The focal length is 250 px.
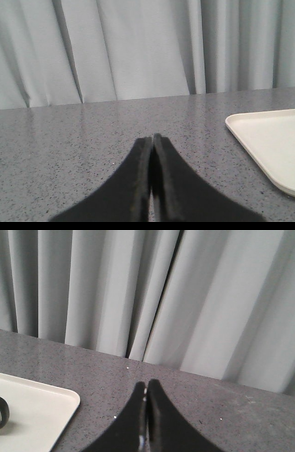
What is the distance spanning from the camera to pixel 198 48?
60.4cm

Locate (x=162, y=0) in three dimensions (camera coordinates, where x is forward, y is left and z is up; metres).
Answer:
(0.565, -0.036, 0.257)

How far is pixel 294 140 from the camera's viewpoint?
356 mm

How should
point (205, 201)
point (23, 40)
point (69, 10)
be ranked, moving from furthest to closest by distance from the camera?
point (23, 40) → point (69, 10) → point (205, 201)

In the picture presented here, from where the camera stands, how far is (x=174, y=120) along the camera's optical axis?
1.559 ft

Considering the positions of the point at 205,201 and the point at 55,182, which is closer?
the point at 205,201

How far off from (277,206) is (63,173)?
25.1 centimetres

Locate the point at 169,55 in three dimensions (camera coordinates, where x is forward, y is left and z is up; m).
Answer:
(0.608, -0.056, 0.138)

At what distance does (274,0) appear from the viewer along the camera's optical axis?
0.574 m

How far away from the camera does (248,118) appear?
0.433 meters

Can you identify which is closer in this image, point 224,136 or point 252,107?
point 224,136

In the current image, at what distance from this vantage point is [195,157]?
33.8cm

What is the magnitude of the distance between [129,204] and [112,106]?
537 mm

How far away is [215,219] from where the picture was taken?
58 millimetres

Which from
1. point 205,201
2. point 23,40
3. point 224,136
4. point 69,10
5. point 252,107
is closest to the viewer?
point 205,201

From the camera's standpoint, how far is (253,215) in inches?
2.36

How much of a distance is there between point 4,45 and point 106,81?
0.262 m

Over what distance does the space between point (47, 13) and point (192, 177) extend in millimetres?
601

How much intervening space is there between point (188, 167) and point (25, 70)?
637 millimetres

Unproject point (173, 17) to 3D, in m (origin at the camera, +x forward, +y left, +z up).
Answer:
(0.583, -0.062, 0.226)

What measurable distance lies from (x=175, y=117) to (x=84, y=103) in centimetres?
26.4

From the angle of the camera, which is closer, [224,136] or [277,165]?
[277,165]

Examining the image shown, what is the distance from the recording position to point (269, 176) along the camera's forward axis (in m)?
0.265
